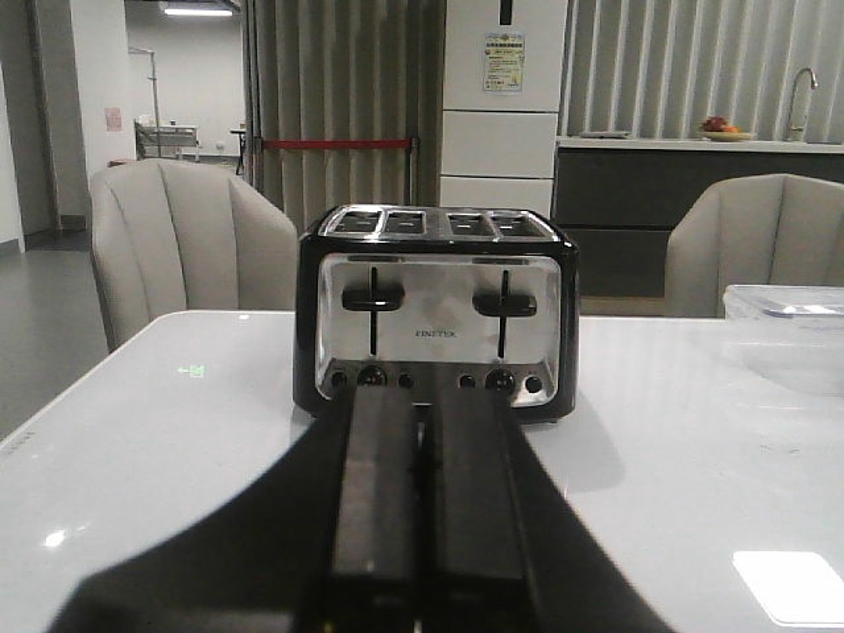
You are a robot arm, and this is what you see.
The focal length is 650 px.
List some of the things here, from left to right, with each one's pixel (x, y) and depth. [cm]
beige chair: [168, 236], 153.1 cm
black silver toaster: [421, 301], 55.9 cm
beige chair: [773, 228], 163.2 cm
clear plastic container: [793, 336], 72.9 cm

